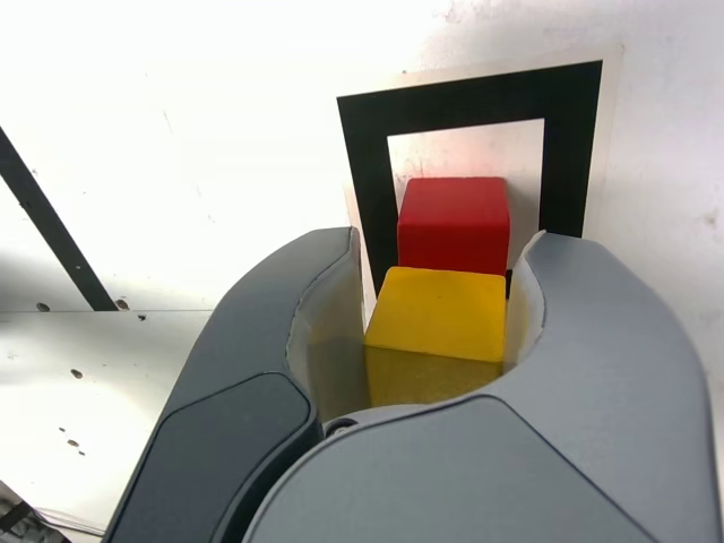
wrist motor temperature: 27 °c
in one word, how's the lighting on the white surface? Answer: bright
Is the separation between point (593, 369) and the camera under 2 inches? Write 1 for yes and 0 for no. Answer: 0
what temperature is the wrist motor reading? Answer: the wrist motor is at 27 °c.
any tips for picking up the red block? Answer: grip it gently by opposite sides
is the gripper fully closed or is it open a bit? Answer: open a bit
